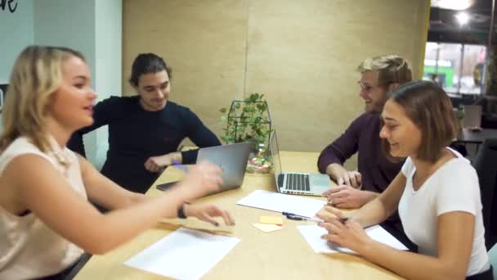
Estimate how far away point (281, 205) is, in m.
1.657
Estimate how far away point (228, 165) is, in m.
1.742
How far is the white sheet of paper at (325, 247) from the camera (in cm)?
133.2
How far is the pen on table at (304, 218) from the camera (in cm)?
148.1
